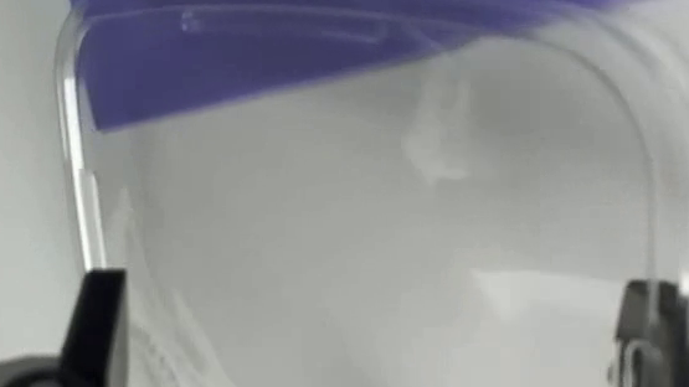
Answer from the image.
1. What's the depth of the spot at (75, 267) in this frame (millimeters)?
Somewhere near 303 millimeters.
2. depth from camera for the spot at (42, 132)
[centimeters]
Estimated at 29.9 centimeters.
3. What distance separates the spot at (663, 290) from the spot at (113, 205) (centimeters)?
Somewhere around 17.8 centimeters.
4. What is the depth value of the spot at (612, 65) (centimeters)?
Approximately 19.1 centimeters.
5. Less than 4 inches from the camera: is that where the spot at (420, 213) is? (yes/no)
No
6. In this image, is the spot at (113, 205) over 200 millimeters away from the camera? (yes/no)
Yes
